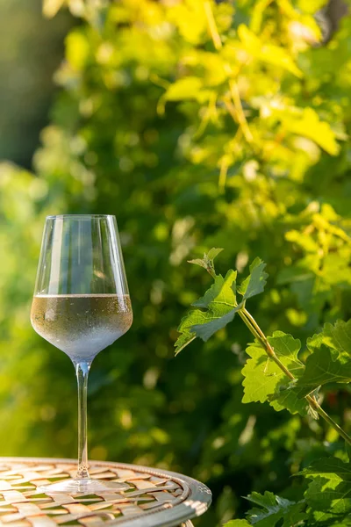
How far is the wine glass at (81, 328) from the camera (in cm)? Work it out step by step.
Edge pixels: (81, 215), (81, 492)
Real span ~ 23.8 cm
Span in the image = 492 - 215 = 277 px
Focal length ~ 1710 px
Depth = focal length * real span / span in the image = 1710 * 23.8 / 277 = 146.9 cm
